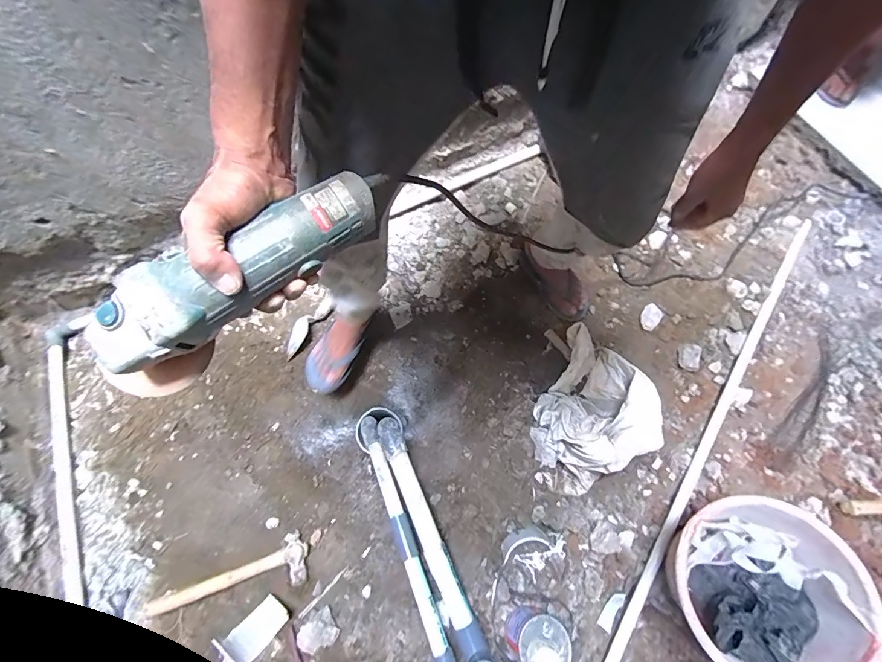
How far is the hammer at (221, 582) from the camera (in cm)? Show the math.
Edges: (150, 617), (305, 542)
Actual size across the view: about 37.3 cm
Apparent size = sqrt((305 - 150)^2 + (617 - 542)^2) = 172 px
Focal length: about 390 px
Distance from the camera = focal length * actual size / apparent size = 390 * 37.3 / 172 = 84.6 cm
